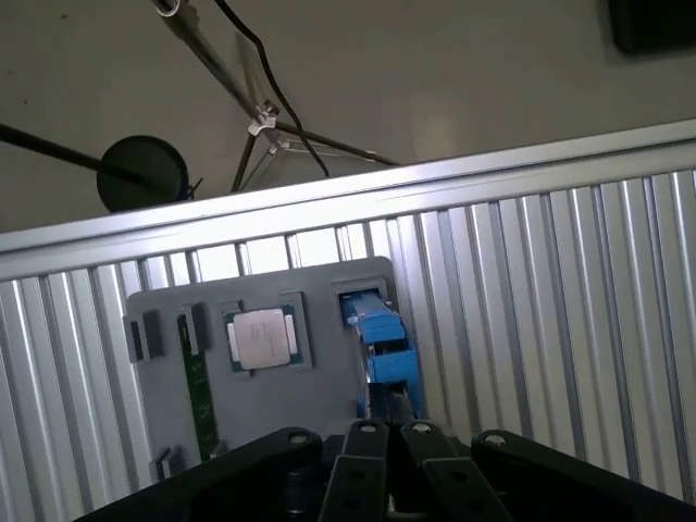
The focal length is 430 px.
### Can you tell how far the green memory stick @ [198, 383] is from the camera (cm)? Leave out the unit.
31.2

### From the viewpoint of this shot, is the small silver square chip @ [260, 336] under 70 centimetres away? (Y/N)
Y

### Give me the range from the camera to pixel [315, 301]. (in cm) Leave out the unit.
32.3

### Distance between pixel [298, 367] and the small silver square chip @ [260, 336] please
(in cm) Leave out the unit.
3.6

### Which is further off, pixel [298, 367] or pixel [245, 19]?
pixel [245, 19]

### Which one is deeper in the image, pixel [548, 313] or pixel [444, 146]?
pixel [444, 146]

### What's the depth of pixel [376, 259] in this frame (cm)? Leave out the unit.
32.5

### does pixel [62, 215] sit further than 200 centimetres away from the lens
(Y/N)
N

